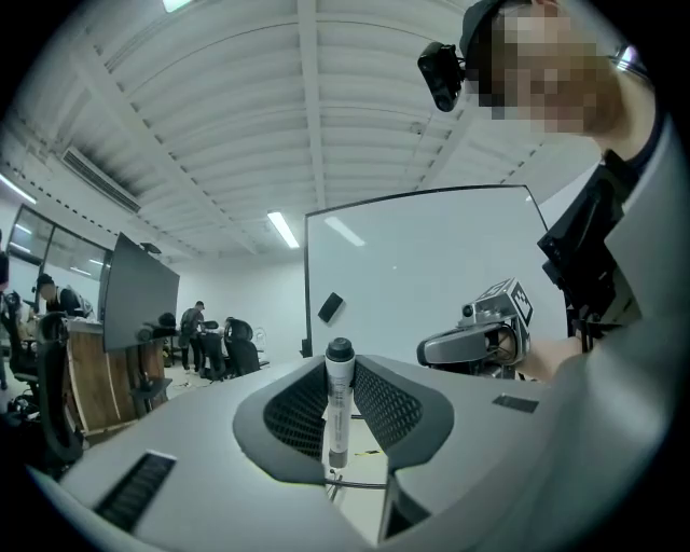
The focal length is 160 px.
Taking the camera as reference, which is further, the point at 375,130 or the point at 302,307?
the point at 302,307

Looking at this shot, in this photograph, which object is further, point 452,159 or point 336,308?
point 452,159

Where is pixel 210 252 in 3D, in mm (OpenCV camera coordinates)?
(-3453, -492, 3588)

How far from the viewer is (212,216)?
208.9cm

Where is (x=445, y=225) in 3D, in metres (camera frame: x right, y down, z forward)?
(0.424, -0.187, 0.587)

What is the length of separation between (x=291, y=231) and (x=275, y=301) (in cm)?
174.4

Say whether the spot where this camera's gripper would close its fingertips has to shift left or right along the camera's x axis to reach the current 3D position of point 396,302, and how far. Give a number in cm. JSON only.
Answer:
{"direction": "right", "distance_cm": 19.0}

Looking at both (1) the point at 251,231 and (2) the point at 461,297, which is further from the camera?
(1) the point at 251,231

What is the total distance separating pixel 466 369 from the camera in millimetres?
161

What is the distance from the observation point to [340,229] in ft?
2.29

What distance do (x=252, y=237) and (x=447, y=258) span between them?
3726 mm

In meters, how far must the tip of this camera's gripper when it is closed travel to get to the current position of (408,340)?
0.52

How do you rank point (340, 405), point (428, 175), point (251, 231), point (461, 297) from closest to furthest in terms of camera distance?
1. point (340, 405)
2. point (461, 297)
3. point (428, 175)
4. point (251, 231)

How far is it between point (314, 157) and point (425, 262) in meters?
1.55

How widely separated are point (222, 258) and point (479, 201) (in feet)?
15.58

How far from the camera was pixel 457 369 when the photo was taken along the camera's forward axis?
6.52 inches

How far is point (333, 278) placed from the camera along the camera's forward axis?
0.65m

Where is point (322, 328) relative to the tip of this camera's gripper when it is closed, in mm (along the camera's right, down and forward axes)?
(-84, 171, 507)

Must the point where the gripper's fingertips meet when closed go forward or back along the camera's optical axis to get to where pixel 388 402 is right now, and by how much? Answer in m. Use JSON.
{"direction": "back", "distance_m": 0.044}

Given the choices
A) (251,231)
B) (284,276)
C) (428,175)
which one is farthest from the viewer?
(284,276)

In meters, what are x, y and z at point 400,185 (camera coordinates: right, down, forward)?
(0.876, -1.287, 2.199)

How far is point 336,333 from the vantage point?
1.965 ft

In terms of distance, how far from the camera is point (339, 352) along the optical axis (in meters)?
0.09

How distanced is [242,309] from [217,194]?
8.200 feet

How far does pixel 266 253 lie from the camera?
12.223 feet

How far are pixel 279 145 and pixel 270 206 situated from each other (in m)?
1.15

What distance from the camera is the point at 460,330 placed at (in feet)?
0.65
